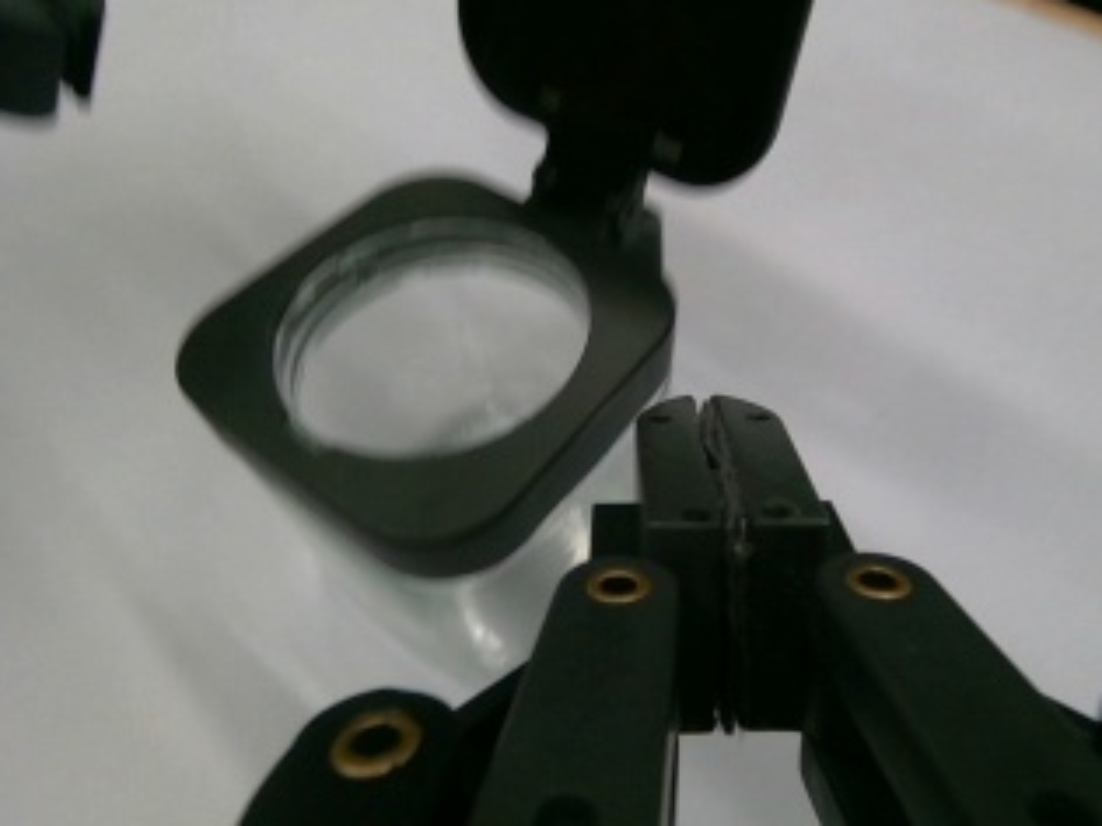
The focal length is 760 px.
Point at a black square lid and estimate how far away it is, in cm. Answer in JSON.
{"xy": [662, 61], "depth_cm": 14.2}
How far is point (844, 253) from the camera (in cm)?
26.5
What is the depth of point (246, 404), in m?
0.12
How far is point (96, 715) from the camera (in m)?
0.17
